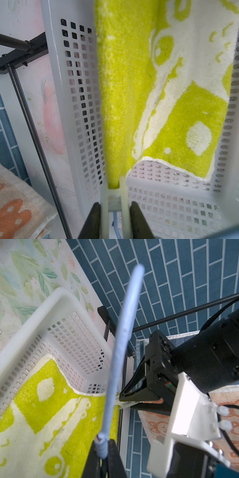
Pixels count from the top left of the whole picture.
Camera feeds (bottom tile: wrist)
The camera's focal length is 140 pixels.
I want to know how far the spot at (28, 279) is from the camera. approximately 292 mm
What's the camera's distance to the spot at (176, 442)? approximately 119 mm
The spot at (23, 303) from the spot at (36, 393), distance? approximately 175 mm
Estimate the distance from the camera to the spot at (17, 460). approximately 190 mm
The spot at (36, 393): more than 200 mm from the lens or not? yes
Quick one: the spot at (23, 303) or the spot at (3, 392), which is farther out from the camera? the spot at (23, 303)
